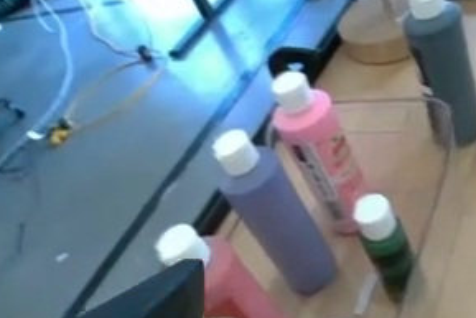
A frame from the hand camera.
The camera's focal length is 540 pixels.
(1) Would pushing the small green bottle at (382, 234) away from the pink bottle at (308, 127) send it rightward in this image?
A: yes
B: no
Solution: A: yes
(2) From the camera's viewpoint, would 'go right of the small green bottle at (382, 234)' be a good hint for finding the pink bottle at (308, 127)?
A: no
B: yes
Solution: A: no
